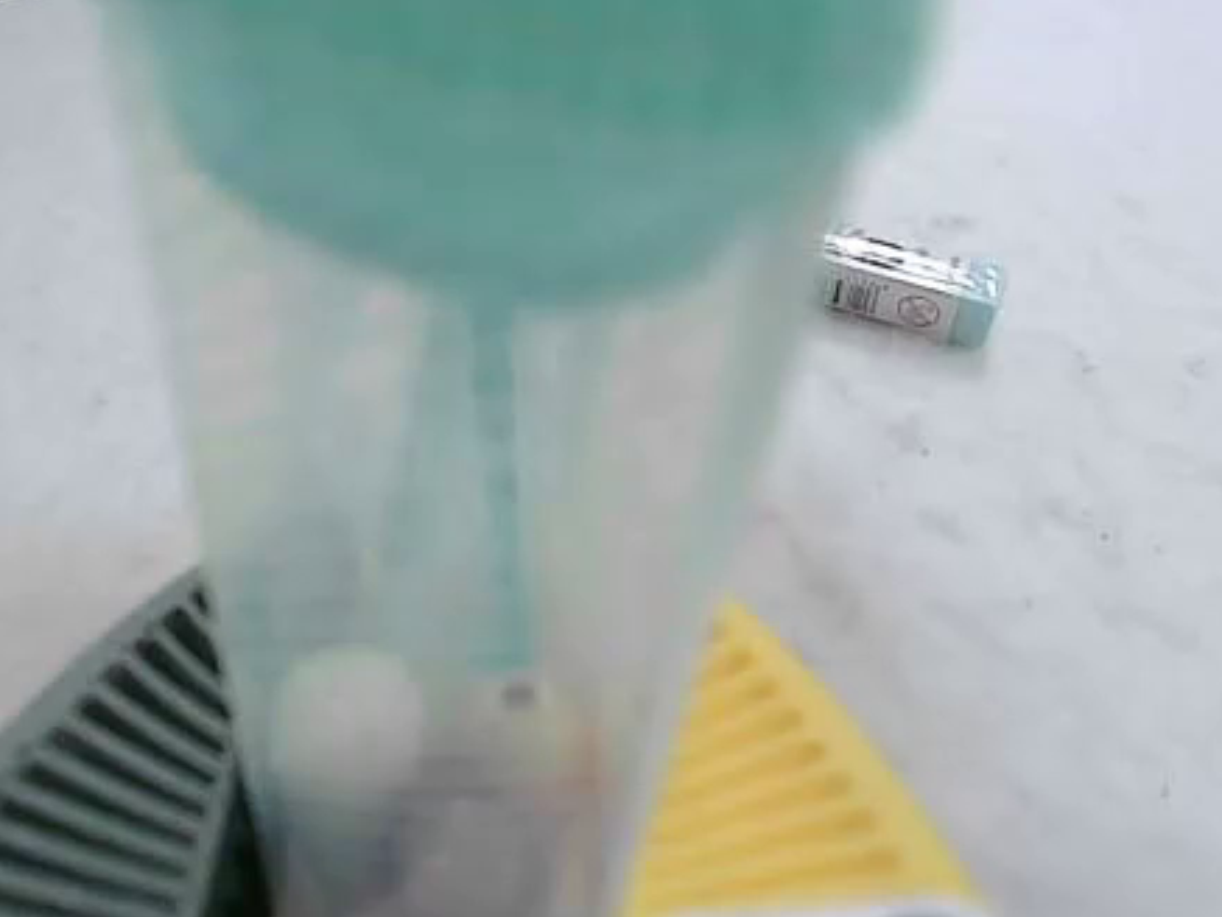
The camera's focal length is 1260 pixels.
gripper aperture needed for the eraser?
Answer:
0.02 meters
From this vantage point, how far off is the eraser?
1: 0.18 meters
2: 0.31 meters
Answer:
2
